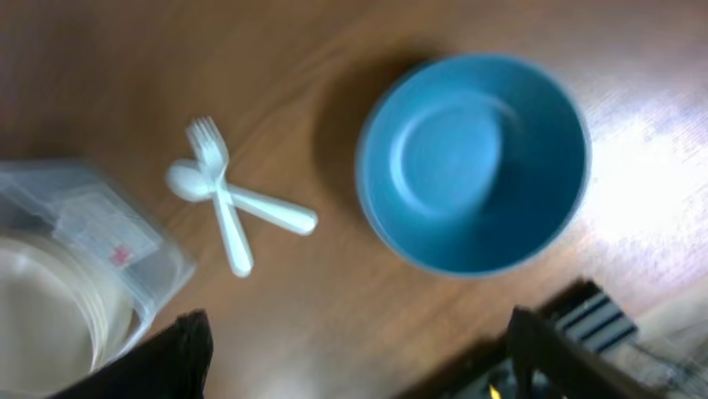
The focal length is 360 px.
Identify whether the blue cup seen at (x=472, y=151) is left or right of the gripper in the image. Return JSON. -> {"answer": "right"}
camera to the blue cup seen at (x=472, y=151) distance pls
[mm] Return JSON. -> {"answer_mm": 326}
